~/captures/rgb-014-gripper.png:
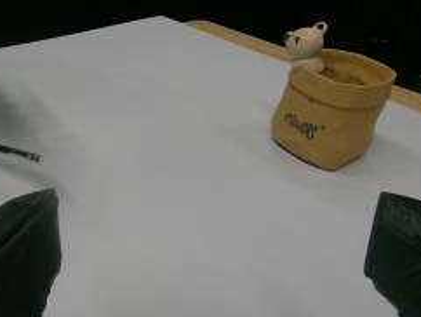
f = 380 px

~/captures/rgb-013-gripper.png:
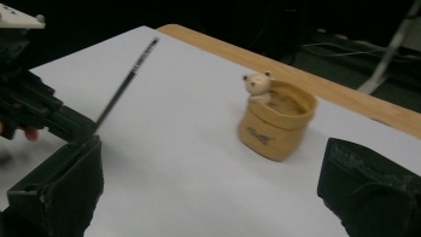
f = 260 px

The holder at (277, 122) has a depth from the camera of 29.5 centimetres.
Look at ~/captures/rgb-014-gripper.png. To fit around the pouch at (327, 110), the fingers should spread 7.5 centimetres.
